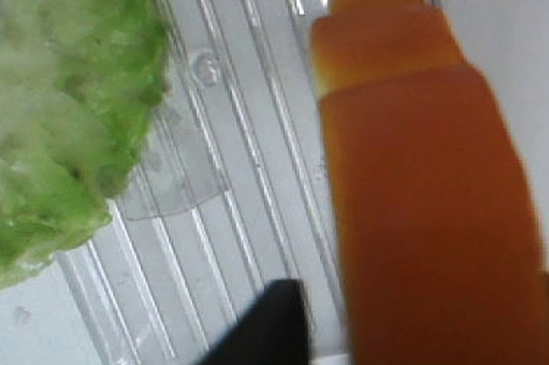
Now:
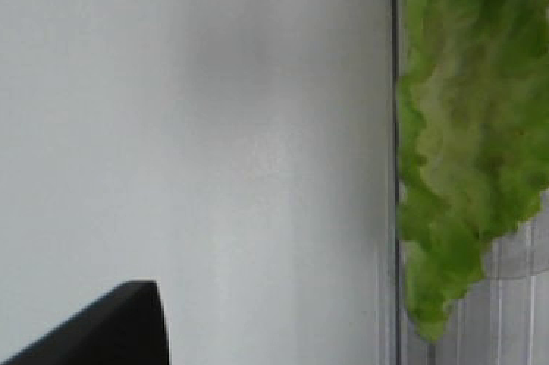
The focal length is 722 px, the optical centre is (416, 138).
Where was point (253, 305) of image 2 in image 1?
out of view
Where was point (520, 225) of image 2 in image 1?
[158, 152]
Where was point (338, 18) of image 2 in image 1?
out of view
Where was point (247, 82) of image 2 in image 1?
out of view
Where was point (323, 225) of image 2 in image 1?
out of view
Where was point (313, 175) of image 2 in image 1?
out of view
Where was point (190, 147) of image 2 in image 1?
out of view
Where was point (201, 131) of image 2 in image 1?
out of view
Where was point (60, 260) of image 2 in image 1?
out of view
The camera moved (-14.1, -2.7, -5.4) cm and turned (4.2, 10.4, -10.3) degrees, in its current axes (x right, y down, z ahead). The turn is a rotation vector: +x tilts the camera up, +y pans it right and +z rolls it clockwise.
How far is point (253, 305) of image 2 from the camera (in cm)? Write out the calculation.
In image 1: out of view, so can't triangulate
Depth ≈ 23.7 cm
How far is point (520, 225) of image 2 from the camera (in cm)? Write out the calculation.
In image 1: (158, 152)
Lens distortion: small
Corrected for the turn = (158, 152) rotated by (-4.2, -10.4, 10.3) degrees = (-5, 145)
Shift in x = -5 - 520 = -525 px
Pixels from centre = -5 - 416 = -421 px
Depth = (focal length * move right - pixels from centre * move ahead) / shift = (722 * (-14.1) - (-421) * (-5.4)) / (-525) = (-10180.2 - 2273.4) / (-525) = -12453.6 / (-525) = 23.7 cm
